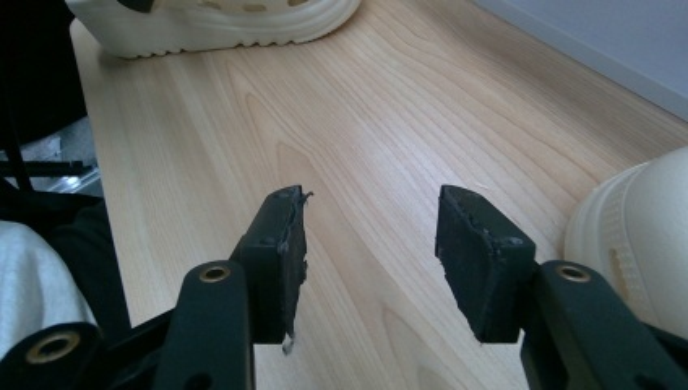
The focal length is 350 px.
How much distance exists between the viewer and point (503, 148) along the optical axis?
0.20 meters

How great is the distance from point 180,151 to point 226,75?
0.07 m

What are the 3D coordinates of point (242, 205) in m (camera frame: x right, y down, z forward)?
(-0.063, 0.007, 0.222)

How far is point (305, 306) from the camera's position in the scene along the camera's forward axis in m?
0.18

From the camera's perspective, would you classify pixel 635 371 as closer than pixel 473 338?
Yes

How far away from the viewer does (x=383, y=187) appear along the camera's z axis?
0.20 meters

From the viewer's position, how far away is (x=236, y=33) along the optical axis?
28.5cm

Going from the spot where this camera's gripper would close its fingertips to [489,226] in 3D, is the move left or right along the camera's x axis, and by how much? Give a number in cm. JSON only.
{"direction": "right", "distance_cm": 2.4}

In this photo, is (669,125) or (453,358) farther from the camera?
(669,125)

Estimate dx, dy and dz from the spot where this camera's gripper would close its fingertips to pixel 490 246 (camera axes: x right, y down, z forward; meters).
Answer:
(0.022, 0.004, -0.039)

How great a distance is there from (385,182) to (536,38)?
0.14 metres

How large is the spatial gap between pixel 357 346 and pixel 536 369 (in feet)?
0.37

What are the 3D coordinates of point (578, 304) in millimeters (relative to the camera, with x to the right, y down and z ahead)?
(41, 19, 61)

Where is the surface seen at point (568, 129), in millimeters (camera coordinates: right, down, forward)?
(127, -37, 197)

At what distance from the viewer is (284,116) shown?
249 mm

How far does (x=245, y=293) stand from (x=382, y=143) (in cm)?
16.8

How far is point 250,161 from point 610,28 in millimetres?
237

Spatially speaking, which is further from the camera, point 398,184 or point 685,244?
point 398,184

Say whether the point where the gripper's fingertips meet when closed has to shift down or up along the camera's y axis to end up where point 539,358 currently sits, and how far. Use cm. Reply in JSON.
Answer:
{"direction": "down", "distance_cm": 2.5}

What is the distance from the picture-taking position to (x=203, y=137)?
0.843 feet

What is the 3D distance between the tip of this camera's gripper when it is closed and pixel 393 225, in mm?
84

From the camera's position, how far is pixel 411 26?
26.3 cm

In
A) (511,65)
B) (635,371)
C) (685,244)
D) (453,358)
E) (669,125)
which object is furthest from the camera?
(511,65)

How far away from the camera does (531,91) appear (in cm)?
21.3

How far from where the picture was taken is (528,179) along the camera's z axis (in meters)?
0.19

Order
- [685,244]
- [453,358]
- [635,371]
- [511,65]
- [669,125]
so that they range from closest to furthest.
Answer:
[635,371] → [685,244] → [453,358] → [669,125] → [511,65]

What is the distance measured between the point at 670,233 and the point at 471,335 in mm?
85
